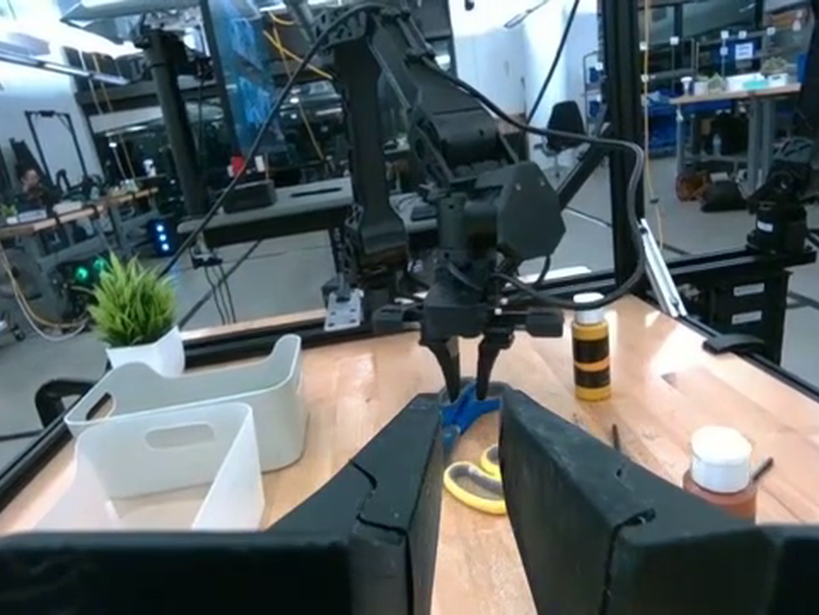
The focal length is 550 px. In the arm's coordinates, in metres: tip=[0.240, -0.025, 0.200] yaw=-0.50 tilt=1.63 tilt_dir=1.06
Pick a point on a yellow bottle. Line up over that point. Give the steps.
Yellow bottle: pixel (589, 323)
Going straight down, the gripper lands: below the image
Gap right in the image ≈ 0.132 m
Gap up in the image ≈ 0.383 m
Image right, in the arm's axes = (cos(yaw), sin(yaw)) = (cos(-0.50), sin(-0.50)) = (0.878, -0.479)
Image up, in the arm's axes = (-sin(yaw), cos(yaw)) = (0.479, 0.878)
Move = gap right × image right + gap up × image up = 0.132 × (0.878, -0.479) + 0.383 × (0.479, 0.878) = (0.299, 0.273) m
Target = tip + move = (0.240, -0.025) + (0.299, 0.273) = (0.539, 0.248) m
Length of the move = √(0.299² + 0.273²) = 0.405 m
Lined up before the move (within 0.02 m)? 0.405 ≥ 0.02, so no
